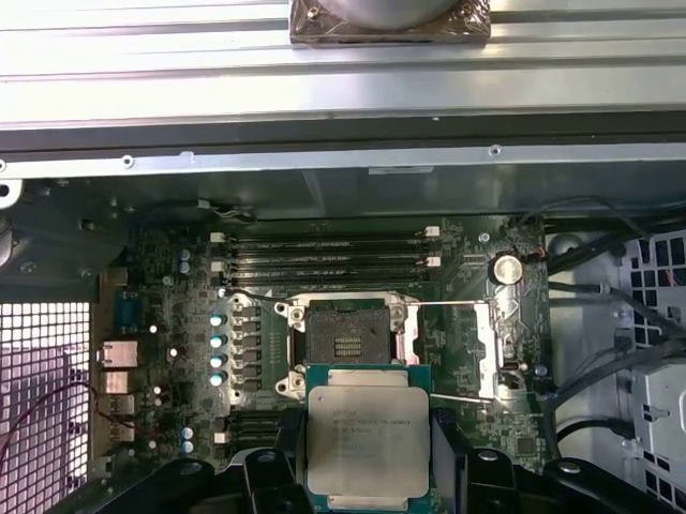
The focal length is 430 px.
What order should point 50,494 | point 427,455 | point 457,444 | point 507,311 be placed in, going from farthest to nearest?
1. point 507,311
2. point 50,494
3. point 427,455
4. point 457,444

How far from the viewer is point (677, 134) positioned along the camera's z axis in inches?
6.11

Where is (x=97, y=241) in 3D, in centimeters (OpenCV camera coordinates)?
(-13.6, -1.1, 23.6)

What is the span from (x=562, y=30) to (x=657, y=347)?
25.4 centimetres

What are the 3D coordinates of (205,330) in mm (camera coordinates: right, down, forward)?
(-96, 49, 303)

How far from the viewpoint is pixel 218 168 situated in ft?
0.523

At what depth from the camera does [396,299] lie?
0.298 meters

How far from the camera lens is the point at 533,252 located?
0.302 metres

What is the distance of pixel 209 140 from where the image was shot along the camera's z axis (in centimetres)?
15.9

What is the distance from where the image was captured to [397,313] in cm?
29.4

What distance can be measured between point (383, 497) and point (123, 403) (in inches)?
8.28

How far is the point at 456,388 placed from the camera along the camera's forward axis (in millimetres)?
296

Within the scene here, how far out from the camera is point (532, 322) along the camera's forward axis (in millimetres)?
298

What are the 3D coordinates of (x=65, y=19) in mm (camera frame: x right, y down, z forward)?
(-222, -196, 340)

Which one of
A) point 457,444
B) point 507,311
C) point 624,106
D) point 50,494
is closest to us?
point 457,444

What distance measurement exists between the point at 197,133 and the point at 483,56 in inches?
10.52

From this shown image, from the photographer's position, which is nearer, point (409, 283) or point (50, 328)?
point (50, 328)

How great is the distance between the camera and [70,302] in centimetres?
25.0

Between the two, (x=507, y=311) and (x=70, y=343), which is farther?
(x=507, y=311)

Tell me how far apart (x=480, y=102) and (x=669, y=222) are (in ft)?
0.509

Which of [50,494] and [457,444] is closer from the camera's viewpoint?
[457,444]

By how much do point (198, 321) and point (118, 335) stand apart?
0.054 metres

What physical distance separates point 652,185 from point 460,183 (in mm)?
107
